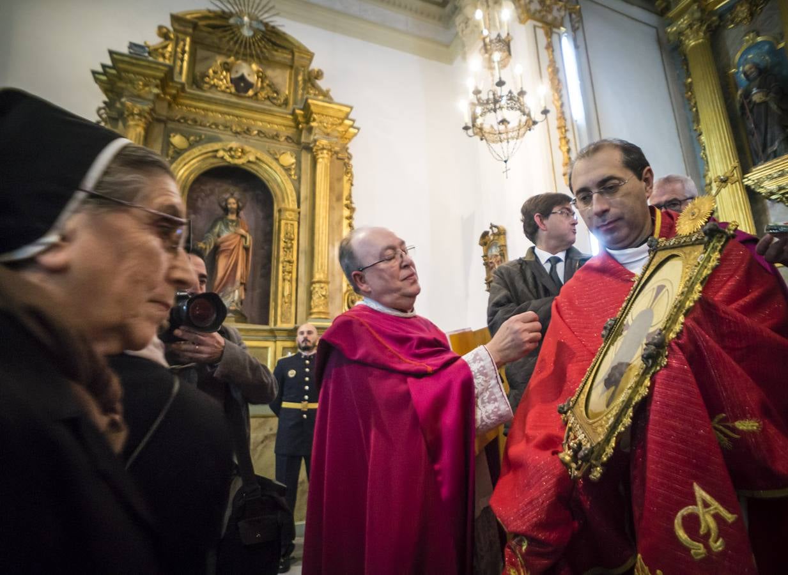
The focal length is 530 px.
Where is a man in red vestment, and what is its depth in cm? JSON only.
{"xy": [398, 423], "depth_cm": 172.4}
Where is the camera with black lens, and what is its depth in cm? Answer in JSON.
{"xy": [195, 314], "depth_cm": 165.7}
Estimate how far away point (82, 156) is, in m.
0.894
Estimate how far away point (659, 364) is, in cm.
119.9
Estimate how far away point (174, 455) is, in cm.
93.3
